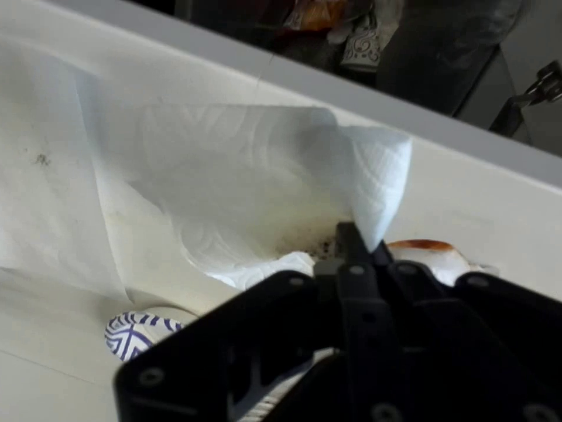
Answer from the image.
**camera to pixel (523, 218) distance pls
Measure in centimetres.**
28.2cm

**How much further from the camera does pixel (392, 81) appear to be than pixel (211, 146), in centimetres?**
43.4cm

**Quick one: depth of pixel (259, 166), in centimetres?**
17.6cm

